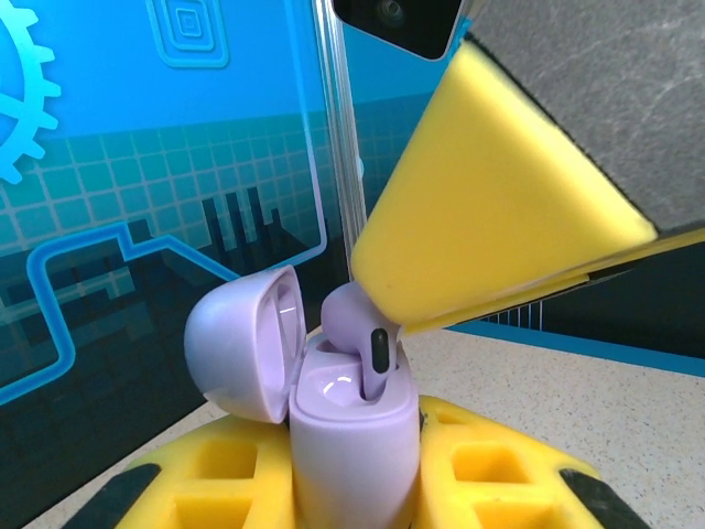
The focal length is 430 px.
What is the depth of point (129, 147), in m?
0.54
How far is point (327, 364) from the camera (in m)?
0.08
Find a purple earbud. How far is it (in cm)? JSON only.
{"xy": [356, 327], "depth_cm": 7.7}
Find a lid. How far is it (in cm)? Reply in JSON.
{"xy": [246, 330], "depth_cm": 6.6}
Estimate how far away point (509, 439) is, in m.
0.07
